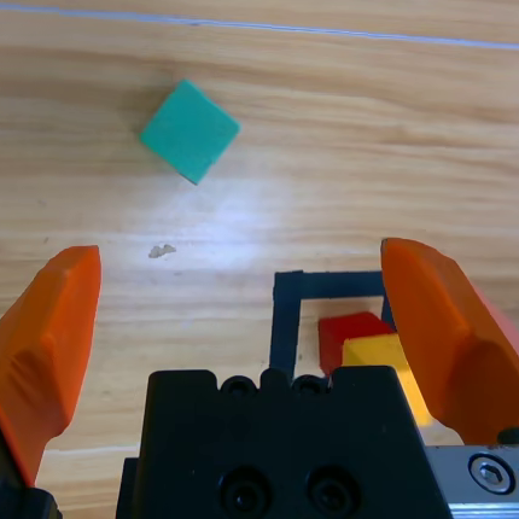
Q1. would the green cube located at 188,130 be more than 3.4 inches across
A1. No.

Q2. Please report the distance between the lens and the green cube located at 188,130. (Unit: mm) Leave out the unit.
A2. 250

